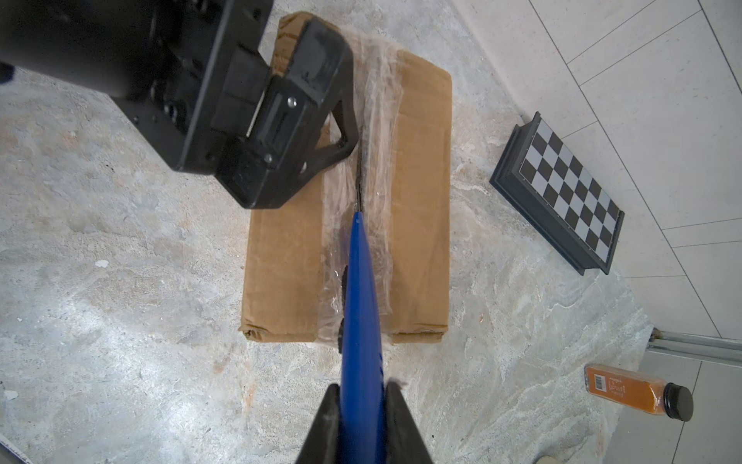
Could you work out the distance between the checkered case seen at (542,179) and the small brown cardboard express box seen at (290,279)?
16.9 in
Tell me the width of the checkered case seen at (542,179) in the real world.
5.3 in
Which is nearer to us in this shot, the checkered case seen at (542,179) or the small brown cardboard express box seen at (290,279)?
the small brown cardboard express box
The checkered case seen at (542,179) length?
10.1 in
